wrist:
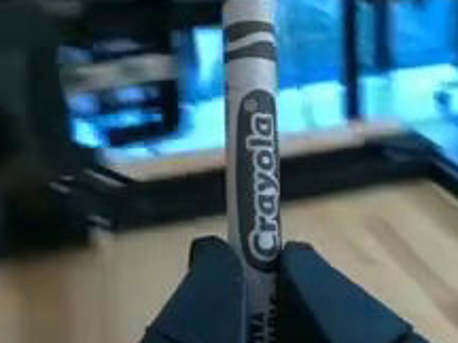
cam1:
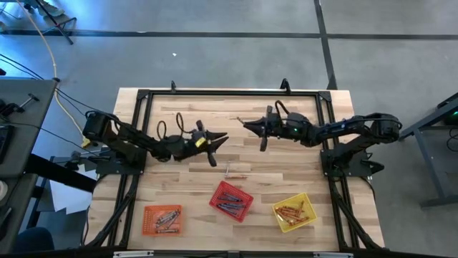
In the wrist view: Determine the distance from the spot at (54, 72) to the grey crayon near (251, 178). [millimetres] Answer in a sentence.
The distance of the spot at (54, 72) from the grey crayon near (251, 178) is about 135 mm.
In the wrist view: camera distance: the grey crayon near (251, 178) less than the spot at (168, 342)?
no
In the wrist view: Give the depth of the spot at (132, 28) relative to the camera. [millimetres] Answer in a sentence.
The camera is separated from the spot at (132, 28) by 249 mm.
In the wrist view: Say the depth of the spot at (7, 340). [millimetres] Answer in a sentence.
From where the picture was taken, the spot at (7, 340) is about 473 mm away.
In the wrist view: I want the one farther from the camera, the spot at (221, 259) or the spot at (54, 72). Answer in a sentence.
Checking the spot at (221, 259) against the spot at (54, 72), the farther from the camera turns out to be the spot at (54, 72).
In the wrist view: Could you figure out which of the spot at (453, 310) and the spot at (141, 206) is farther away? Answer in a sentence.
Measured from the camera, the farther of the spot at (453, 310) and the spot at (141, 206) is the spot at (141, 206).
